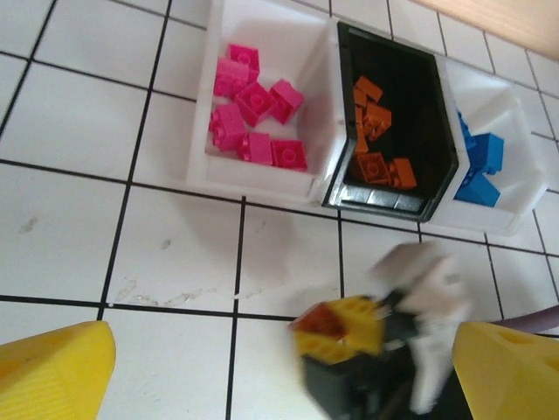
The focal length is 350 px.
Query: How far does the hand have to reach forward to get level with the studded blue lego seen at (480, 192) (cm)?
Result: 28.9
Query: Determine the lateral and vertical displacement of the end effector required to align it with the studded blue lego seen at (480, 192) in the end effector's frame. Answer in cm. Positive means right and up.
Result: [22.6, -8.0]
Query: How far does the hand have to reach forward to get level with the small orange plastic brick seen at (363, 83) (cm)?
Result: 34.1
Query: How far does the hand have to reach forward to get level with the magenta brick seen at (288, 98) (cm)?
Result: 28.5
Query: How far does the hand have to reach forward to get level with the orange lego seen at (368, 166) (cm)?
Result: 27.3
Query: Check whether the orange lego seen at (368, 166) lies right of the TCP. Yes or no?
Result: Yes.
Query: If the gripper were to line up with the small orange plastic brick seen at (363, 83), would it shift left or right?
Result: right
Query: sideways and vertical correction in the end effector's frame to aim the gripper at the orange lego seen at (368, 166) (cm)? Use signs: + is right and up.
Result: [9.0, -4.5]
